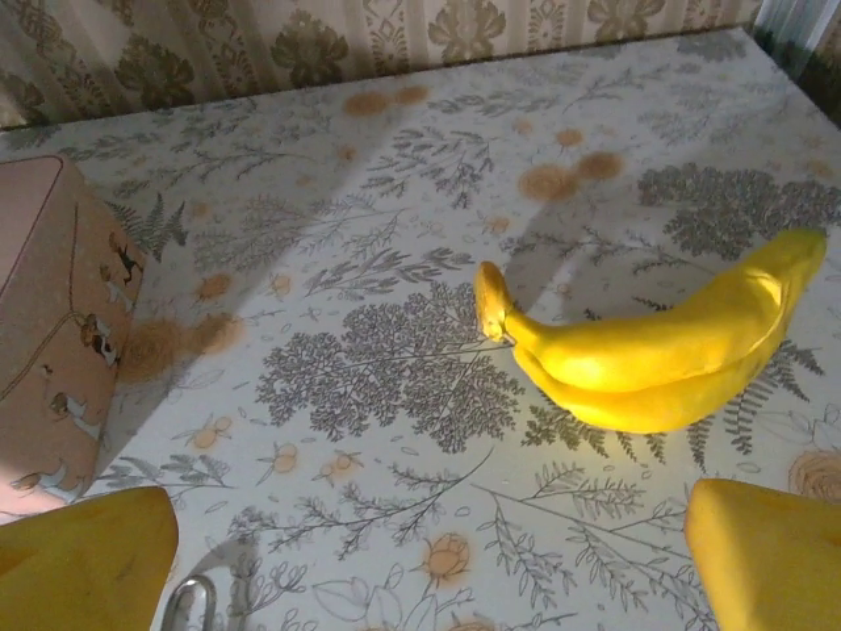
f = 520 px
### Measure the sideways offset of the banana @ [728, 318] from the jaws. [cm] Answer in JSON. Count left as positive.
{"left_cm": -12.7}

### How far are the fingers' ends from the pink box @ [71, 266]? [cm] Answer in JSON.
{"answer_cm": 26.9}

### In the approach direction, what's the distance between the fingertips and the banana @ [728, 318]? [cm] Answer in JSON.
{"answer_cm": 12.2}

